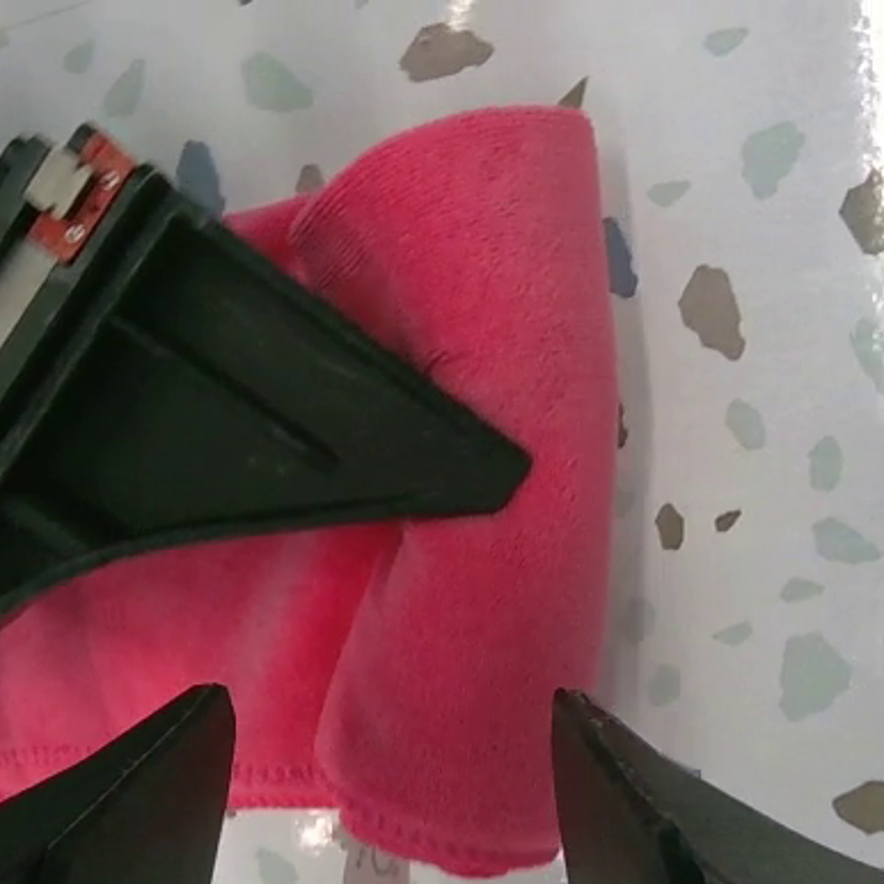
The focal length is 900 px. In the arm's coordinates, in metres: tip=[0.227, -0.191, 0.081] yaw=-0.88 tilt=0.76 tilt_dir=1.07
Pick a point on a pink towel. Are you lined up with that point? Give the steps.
Pink towel: pixel (390, 658)
Where the gripper would land if lowered straight down: (445, 660)
Error right in the picture ≈ -0.012 m
Error up in the picture ≈ 0.000 m
Picture right, in the arm's axes = (cos(yaw), sin(yaw)) = (cos(-0.88), sin(-0.88)) = (0.637, -0.771)
Picture up, in the arm's axes = (-sin(yaw), cos(yaw)) = (0.771, 0.637)
Move = error right × picture right + error up × picture up = -0.012 × (0.637, -0.771) + 0.000 × (0.771, 0.637) = (-0.008, 0.009) m
New position = tip + move = (0.227, -0.191) + (-0.008, 0.009) = (0.219, -0.182) m
Distance to move = √((-0.008)² + 0.009²) = 0.012 m
Lined up (within 0.02 m)? 0.012 < 0.02, so yes
